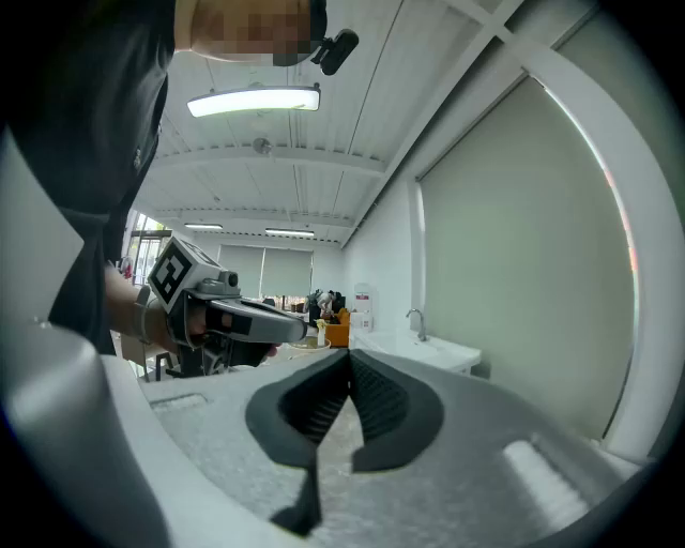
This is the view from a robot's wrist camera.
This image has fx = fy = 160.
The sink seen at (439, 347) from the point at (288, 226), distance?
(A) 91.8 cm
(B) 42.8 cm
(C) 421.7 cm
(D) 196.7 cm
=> C
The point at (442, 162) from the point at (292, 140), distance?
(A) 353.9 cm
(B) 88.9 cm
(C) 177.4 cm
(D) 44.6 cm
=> C
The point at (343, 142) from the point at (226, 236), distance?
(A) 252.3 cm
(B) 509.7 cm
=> B
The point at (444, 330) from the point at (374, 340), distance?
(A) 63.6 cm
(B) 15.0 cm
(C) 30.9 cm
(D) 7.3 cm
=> A
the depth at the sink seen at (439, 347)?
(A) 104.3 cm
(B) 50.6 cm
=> A
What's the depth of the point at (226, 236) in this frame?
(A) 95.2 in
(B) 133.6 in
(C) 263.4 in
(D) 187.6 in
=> D
